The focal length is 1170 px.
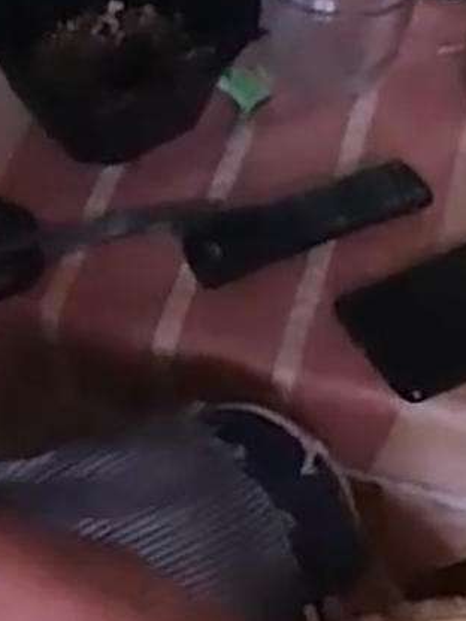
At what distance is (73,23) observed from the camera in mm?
745

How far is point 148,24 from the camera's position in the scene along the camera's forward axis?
2.479 feet

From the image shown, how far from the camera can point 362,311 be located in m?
0.662

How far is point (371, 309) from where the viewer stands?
66.2cm

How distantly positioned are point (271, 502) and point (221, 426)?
0.049 meters

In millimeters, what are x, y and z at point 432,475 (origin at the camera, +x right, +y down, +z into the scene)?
(111, 93, 668)

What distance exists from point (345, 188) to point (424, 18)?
0.536ft

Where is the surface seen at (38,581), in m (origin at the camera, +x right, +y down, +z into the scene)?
(-0.058, 0.081, 0.342)

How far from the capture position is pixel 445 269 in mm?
676

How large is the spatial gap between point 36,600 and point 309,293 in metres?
0.358

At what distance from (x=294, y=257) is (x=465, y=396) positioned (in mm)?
118

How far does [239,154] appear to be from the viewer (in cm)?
70.3

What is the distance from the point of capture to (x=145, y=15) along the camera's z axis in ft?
2.476

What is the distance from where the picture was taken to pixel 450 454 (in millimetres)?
645

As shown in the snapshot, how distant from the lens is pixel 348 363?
63.2cm

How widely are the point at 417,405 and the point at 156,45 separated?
283 mm

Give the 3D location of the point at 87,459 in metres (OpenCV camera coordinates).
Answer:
(-0.067, 0.069, 0.536)

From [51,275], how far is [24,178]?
6.5 centimetres
